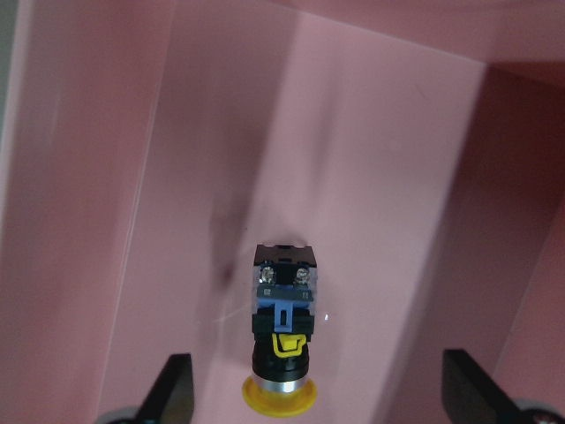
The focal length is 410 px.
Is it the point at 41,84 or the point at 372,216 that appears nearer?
the point at 41,84

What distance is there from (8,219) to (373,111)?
165 millimetres

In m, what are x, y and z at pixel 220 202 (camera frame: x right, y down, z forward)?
(-0.034, -0.006, 0.217)

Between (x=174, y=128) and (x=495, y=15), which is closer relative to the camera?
(x=495, y=15)

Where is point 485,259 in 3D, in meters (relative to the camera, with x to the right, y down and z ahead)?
(0.111, 0.025, 0.225)

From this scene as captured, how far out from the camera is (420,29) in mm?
187

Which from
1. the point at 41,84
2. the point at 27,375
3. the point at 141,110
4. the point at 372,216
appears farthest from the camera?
the point at 372,216

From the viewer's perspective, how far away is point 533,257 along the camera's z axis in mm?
226

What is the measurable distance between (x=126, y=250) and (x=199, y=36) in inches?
4.61

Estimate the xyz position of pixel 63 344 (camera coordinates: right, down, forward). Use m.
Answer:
(-0.096, 0.057, 0.178)

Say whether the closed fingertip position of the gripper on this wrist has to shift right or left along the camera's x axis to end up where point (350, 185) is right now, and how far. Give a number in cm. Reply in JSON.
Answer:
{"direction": "right", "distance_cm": 2.3}

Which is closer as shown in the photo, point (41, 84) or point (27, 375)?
point (41, 84)

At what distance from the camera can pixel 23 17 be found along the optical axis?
107 mm

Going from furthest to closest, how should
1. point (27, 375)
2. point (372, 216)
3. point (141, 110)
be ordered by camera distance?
point (372, 216)
point (141, 110)
point (27, 375)

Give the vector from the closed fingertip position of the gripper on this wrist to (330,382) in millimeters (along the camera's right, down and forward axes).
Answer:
(15, 40, 78)

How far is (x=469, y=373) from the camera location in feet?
0.413

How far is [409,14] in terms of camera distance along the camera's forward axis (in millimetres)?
175

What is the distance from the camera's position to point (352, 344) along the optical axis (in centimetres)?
23.4

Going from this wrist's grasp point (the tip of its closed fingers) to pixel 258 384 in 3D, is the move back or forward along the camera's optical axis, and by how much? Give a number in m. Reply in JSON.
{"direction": "forward", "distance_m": 0.042}

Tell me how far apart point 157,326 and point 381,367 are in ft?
0.427

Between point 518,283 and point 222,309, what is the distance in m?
0.166

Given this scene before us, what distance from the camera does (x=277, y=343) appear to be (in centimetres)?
19.2

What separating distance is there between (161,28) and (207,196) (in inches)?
3.31

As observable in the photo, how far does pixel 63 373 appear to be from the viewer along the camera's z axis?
18.6 cm

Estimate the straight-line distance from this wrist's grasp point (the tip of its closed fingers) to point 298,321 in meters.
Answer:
0.031

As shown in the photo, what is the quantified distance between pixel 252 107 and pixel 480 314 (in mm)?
171

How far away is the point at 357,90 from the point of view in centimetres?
20.8
